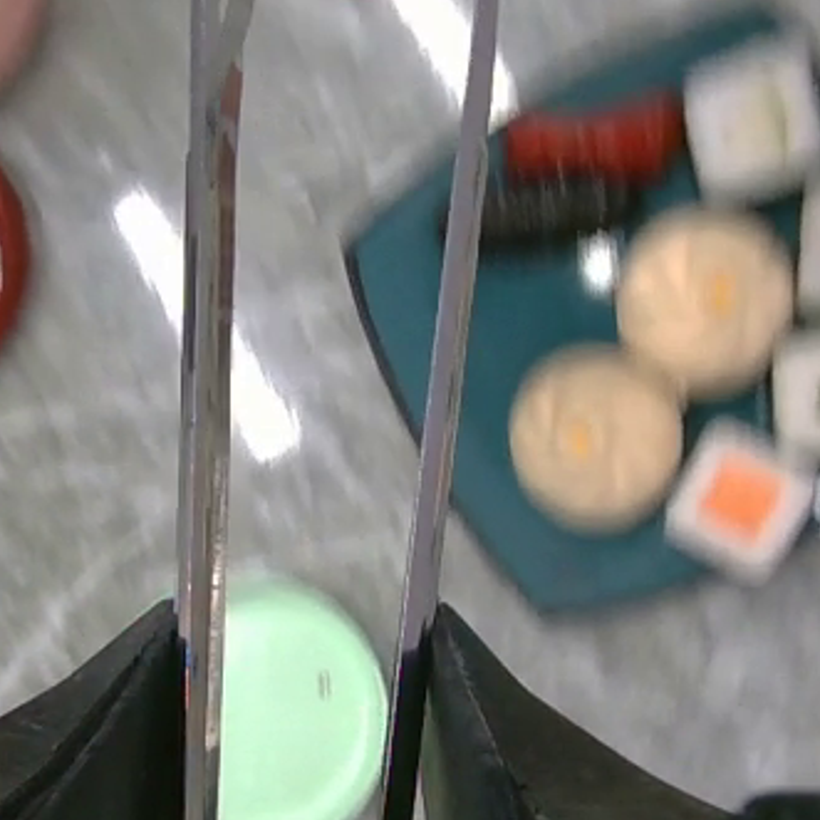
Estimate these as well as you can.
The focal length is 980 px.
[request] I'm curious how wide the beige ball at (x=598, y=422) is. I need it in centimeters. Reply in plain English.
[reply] Somewhere near 5.8 centimetres.
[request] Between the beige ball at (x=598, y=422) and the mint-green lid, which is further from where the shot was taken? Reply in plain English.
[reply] That's the mint-green lid.
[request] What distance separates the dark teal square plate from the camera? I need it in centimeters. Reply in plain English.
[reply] About 36.2 centimetres from the camera.
